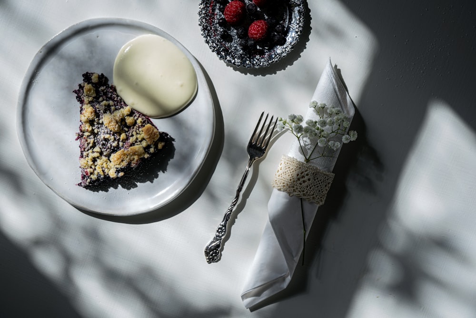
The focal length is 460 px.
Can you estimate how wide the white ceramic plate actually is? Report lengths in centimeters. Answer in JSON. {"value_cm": 20.6}
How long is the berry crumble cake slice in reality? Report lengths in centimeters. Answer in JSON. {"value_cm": 10.7}
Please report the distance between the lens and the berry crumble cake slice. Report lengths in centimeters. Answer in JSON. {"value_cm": 46.5}
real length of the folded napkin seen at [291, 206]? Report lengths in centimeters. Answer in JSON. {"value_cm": 24.5}
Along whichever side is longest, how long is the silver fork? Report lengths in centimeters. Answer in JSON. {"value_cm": 16.6}
